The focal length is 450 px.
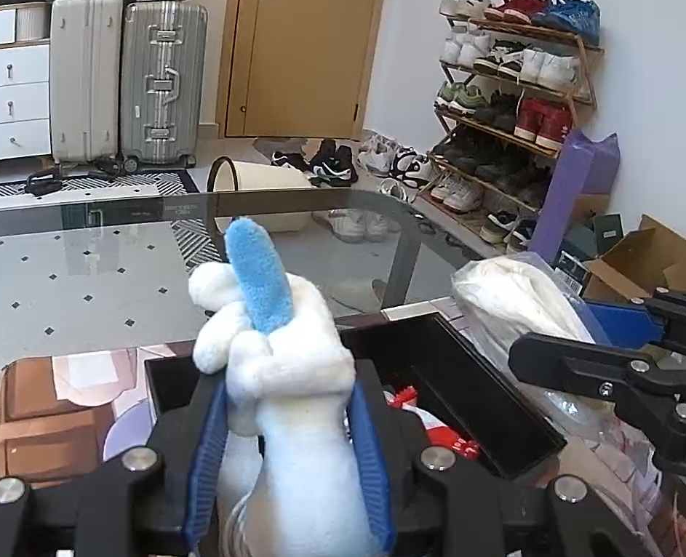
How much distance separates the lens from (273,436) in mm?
106

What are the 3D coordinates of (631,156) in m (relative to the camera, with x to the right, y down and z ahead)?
(1.060, -0.418, 1.331)

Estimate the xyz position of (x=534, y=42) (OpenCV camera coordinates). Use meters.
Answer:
(0.748, -0.868, 1.408)

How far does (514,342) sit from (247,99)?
2432 mm

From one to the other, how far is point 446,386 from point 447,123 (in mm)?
1984

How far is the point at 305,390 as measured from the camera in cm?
10.8

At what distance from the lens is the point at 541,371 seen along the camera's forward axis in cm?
14.7

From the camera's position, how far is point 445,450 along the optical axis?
0.279ft

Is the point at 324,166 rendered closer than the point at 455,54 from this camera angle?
No

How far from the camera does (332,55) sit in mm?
2372

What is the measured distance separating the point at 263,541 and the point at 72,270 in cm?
42.4

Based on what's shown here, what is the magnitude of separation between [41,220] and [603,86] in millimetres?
1756

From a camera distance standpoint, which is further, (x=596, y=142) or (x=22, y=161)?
(x=22, y=161)

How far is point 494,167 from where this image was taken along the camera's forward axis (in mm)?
1687

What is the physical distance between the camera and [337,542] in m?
0.090

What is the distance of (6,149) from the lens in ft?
4.589

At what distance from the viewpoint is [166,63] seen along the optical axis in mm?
1538

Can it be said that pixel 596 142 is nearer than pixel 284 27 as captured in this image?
Yes

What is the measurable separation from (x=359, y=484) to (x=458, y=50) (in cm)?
184.1

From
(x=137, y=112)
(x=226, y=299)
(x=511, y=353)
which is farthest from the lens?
(x=137, y=112)

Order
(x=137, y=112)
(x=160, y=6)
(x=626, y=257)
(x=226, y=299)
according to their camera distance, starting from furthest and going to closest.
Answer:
(x=137, y=112) > (x=160, y=6) > (x=626, y=257) > (x=226, y=299)

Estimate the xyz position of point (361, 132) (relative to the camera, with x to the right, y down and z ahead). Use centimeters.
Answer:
(12.8, -92.3, 274.2)

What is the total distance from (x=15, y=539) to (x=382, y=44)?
279.8 centimetres
